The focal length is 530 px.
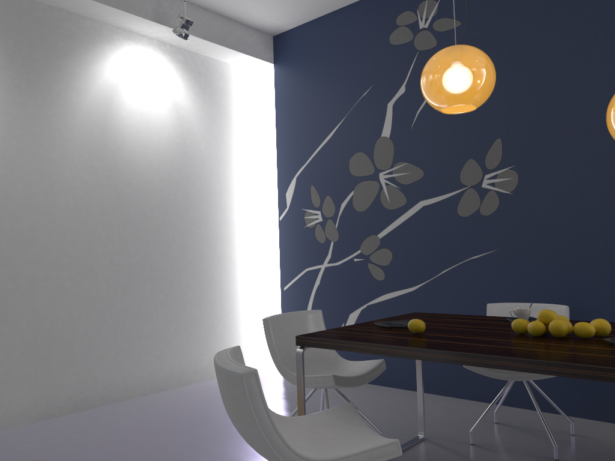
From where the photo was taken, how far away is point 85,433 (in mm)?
3650

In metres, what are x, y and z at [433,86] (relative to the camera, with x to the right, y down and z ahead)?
(0.60, -0.69, 2.53)

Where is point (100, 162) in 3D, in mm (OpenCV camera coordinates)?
(-1720, -567, 4429)

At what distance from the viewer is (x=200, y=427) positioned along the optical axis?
369 centimetres

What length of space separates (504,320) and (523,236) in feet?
4.14

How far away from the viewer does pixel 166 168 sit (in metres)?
4.91

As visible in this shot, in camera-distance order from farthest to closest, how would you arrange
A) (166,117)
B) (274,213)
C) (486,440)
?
(274,213)
(166,117)
(486,440)

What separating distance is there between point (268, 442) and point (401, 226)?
122 inches

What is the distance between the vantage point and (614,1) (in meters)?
3.53

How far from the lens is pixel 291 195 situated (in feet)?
17.8

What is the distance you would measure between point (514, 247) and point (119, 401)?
3393mm

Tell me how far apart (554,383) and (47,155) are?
410 cm

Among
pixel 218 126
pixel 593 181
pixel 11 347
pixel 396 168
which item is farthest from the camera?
pixel 218 126

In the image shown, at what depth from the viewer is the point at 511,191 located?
395cm

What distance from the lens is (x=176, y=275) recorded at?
4.93m

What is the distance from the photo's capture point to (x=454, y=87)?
2.47m

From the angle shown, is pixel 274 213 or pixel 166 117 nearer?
pixel 166 117

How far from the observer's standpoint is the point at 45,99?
13.5 feet

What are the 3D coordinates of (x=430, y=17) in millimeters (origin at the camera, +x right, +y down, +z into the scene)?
(1024, -1766, 4418)

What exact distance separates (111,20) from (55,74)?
70 centimetres

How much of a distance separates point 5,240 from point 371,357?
3086 millimetres

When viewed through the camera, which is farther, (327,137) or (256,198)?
(256,198)

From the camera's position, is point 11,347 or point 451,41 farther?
point 451,41
